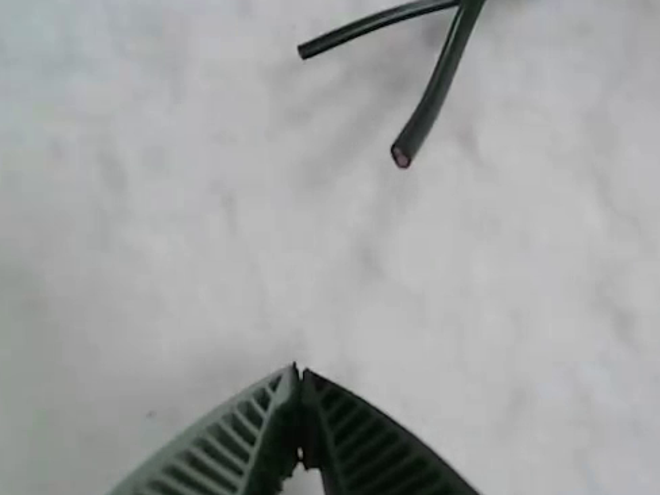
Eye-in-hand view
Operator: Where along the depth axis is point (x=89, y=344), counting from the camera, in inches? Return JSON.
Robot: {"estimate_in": 5.5}
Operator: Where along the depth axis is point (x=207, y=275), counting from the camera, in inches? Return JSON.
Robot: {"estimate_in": 5.5}
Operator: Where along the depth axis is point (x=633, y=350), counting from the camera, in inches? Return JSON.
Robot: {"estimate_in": 4.9}
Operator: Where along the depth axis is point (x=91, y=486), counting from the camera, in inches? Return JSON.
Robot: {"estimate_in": 5.4}
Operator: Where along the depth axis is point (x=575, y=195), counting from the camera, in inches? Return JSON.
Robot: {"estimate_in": 5.1}
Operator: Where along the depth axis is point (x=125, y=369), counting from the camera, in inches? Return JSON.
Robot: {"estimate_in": 5.5}
